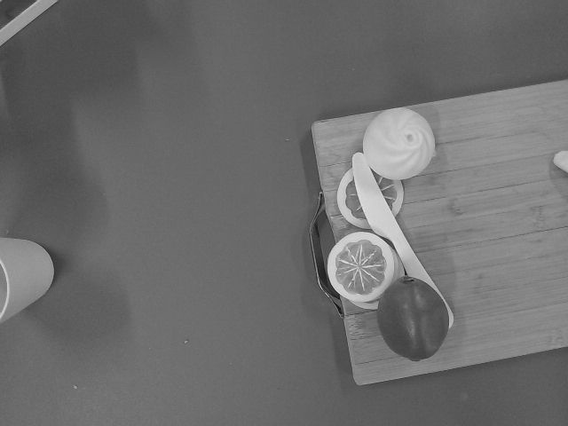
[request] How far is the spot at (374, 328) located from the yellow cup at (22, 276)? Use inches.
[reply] 11.5 inches
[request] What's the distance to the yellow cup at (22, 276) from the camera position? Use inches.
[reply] 12.6 inches
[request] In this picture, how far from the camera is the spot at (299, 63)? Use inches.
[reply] 15.0 inches
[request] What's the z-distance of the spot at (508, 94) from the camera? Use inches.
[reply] 14.6 inches
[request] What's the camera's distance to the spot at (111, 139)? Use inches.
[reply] 14.8 inches
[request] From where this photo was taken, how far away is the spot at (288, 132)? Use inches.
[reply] 15.0 inches
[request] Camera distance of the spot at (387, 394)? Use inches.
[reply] 14.9 inches
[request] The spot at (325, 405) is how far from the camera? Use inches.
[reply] 14.9 inches
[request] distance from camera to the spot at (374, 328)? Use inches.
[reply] 14.4 inches
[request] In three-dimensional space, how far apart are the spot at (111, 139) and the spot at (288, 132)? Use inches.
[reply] 6.4 inches
